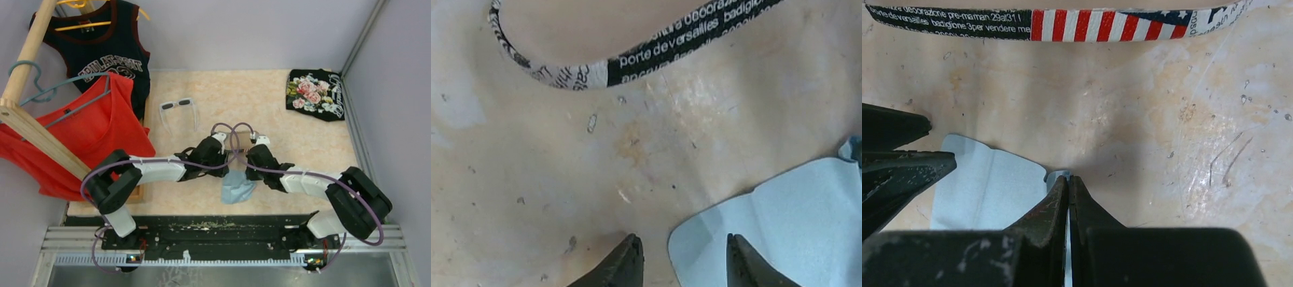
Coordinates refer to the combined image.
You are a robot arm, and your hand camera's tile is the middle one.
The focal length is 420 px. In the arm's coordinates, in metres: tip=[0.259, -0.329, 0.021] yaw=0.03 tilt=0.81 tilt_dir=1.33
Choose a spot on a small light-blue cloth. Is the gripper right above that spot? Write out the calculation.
Small light-blue cloth: at (827, 245)
Where the gripper would land: (678, 241)
Offset right in the image ≈ 0.066 m
Offset up in the image ≈ -0.007 m
Image right, in the arm's axes = (cos(yaw), sin(yaw)) = (cos(0.03), sin(0.03)) = (1.000, 0.030)
Image up, in the arm's axes = (-sin(yaw), cos(yaw)) = (-0.030, 1.000)
Move = offset right · image right + offset up · image up = 0.066 · (1.000, 0.030) + (-0.007) · (-0.030, 1.000) = (0.066, -0.005) m
Target = tip + move = (0.259, -0.329) + (0.066, -0.005) = (0.325, -0.334) m
Length of the move = √(0.066² + (-0.005)²) = 0.066 m
Lined up (within 0.02 m)? 0.066 ≥ 0.02, so no
